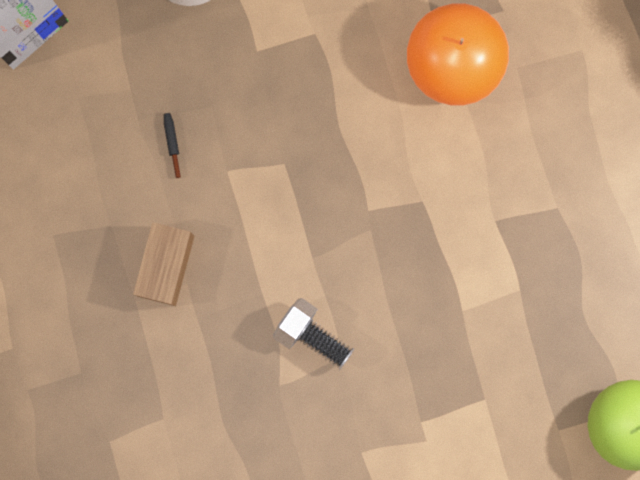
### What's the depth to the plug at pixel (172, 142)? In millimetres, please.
The distance from the camera to the plug at pixel (172, 142) is 1046mm.

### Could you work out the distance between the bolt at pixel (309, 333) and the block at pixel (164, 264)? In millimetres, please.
The bolt at pixel (309, 333) and the block at pixel (164, 264) sit about 116mm from each other.

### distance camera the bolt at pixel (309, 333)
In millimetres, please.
From where the picture was taken, the bolt at pixel (309, 333) is about 1013mm away.

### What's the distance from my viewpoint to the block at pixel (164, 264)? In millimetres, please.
The block at pixel (164, 264) has a depth from the camera of 1016mm.

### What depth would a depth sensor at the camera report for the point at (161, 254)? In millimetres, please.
Relative to the camera, the point at (161, 254) sits at a depth of 1017mm.

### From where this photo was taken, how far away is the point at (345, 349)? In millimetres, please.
The depth of the point at (345, 349) is 1015mm.

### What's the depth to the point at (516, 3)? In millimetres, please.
Looking through the camera, the point at (516, 3) is about 1058mm away.

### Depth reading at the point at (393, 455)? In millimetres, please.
The z-distance from the camera to the point at (393, 455) is 1025mm.

